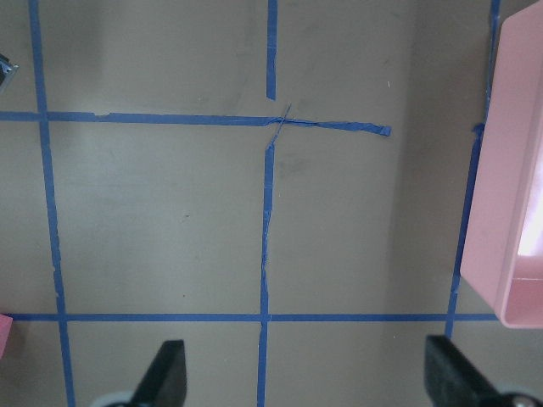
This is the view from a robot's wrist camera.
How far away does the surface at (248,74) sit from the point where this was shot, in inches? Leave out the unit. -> 16.4
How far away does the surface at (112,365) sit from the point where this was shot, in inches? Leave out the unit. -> 19.2
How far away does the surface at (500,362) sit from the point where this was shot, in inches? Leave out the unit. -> 20.3
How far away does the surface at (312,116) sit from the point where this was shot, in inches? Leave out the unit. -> 16.9
